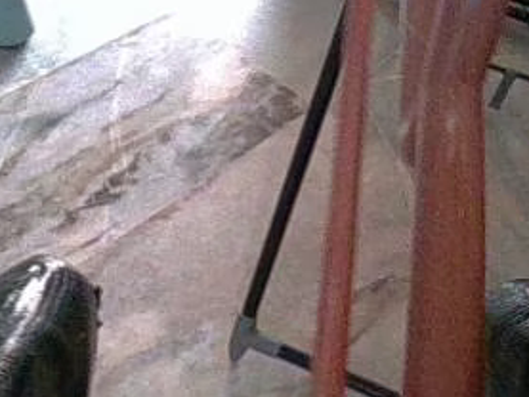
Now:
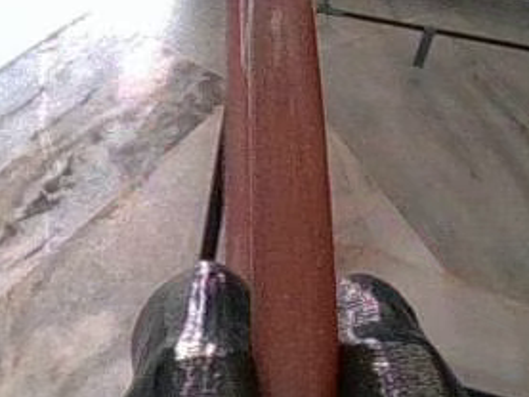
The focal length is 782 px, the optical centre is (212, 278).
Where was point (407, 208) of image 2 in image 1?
hidden
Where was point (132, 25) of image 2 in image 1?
[214, 31]
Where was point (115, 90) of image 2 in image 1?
[189, 93]
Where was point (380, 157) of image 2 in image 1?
hidden
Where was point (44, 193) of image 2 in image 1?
[107, 186]
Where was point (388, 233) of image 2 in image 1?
hidden
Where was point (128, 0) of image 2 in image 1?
[213, 6]
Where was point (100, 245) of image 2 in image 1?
[155, 244]
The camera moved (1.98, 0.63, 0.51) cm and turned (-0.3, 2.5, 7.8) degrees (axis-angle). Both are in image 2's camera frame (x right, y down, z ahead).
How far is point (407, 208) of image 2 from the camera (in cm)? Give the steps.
Match in image 1: hidden, so can't triangulate
Depth ≈ 98.8 cm
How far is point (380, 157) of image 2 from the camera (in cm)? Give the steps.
Match in image 1: hidden, so can't triangulate
Depth ≈ 103.4 cm
